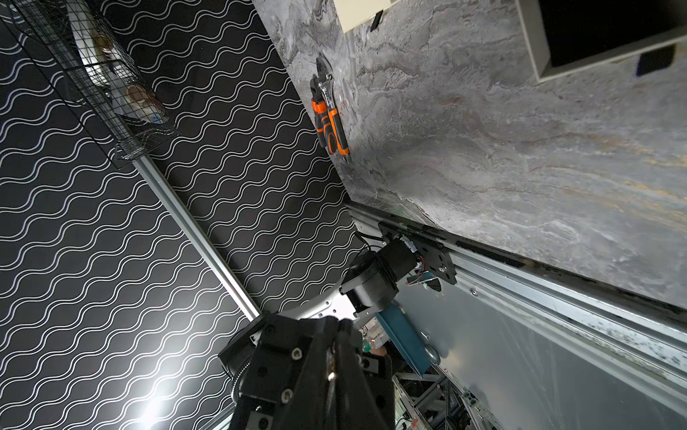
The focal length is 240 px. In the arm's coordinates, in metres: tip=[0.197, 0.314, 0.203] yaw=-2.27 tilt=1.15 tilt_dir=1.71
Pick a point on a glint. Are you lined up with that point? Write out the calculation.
Glint: at (330, 376)
Going straight down, the gripper lands at: (631, 114)
Offset right in the image ≈ 0.002 m
Offset up in the image ≈ 0.028 m, ignoring height (the point only appears below the landing spot because of the viewpoint)
Image right, in the arm's axes = (cos(yaw), sin(yaw)) = (cos(-2.27), sin(-2.27)) = (-0.644, -0.765)
Image up, in the arm's axes = (-sin(yaw), cos(yaw)) = (0.765, -0.644)
Move = offset right × image right + offset up × image up = 0.002 × (-0.644, -0.765) + 0.028 × (0.765, -0.644) = (0.020, -0.020) m
Target = tip + move = (0.197, 0.314) + (0.020, -0.020) = (0.217, 0.294) m
Distance to move = √(0.020² + (-0.020)²) = 0.028 m
Lined up (within 0.02 m)? 0.028 ≥ 0.02, so no
